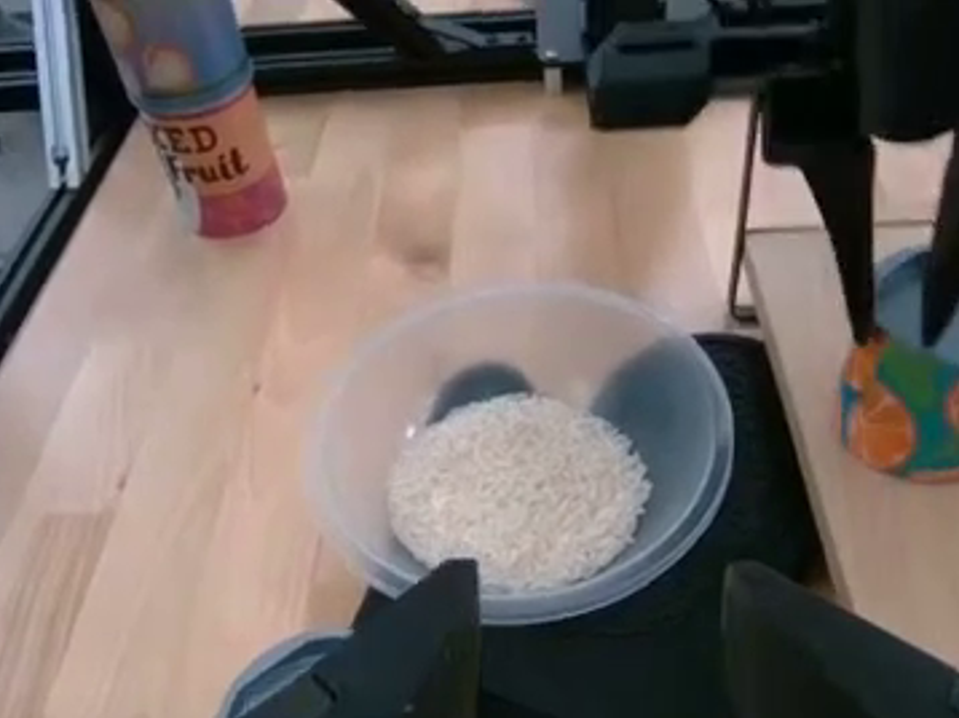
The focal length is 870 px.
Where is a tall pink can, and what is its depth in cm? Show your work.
Position in the image: (188, 100)
Edge pixels: (144, 117), (251, 81)
Size in the image = sqrt((251 - 144)^2 + (117 - 81)^2) = 113 px
Real size ≈ 5.9 cm
Distance = focal length * real size / size in the image = 870 * 5.9 / 113 = 45.4 cm
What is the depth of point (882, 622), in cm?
27.8
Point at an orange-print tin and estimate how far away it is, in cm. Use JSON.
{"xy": [933, 400], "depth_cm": 28.7}
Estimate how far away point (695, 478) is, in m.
0.31
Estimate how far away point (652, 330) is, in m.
0.35
